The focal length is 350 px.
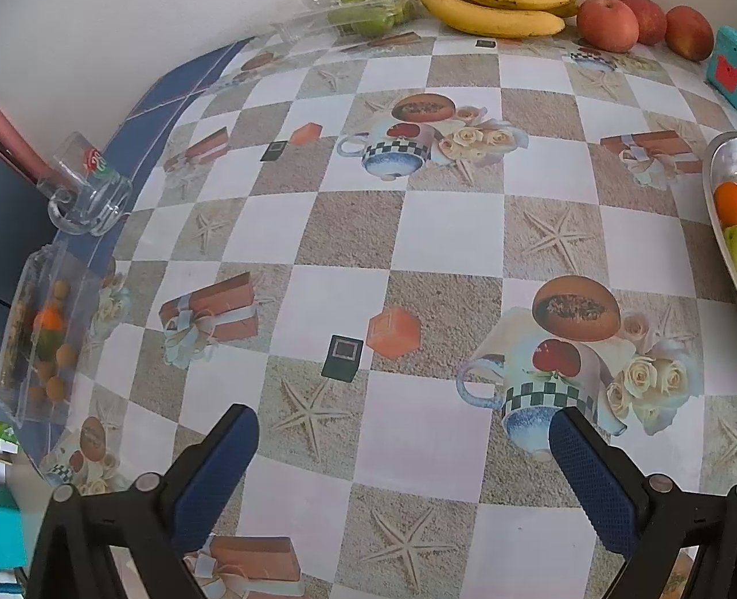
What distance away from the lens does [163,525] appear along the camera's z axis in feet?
0.183

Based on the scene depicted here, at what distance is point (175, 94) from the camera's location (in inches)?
17.43

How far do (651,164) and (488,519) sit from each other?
265 mm

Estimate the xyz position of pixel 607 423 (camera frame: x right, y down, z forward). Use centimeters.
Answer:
(12.0, 6.4, 14.2)

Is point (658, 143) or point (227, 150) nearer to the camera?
point (658, 143)

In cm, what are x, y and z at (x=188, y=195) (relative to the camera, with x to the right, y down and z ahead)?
(-17.6, -10.0, 30.0)

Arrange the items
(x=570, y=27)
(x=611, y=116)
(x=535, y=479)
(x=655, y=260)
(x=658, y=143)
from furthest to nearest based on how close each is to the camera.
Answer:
(x=570, y=27) → (x=611, y=116) → (x=658, y=143) → (x=655, y=260) → (x=535, y=479)

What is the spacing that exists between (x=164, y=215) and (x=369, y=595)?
351 millimetres

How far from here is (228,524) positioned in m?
0.174

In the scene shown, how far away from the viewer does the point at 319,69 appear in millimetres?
320

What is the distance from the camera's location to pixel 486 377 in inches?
6.65

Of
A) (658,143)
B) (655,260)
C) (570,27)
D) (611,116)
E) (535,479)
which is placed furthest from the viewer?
(570,27)

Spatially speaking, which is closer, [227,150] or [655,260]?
[655,260]

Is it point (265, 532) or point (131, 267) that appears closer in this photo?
point (265, 532)

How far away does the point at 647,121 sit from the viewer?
0.657 feet

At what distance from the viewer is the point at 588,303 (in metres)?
0.169

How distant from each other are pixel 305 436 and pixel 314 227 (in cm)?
13.6

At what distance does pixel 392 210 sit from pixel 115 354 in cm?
26.6

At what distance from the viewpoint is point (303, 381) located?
7.73 inches

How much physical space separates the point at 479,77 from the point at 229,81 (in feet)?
1.086

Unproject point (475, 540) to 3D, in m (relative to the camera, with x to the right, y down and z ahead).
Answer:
(0.050, 0.120, 0.139)

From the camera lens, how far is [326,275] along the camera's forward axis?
0.220 meters

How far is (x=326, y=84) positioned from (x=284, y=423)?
31.0 centimetres
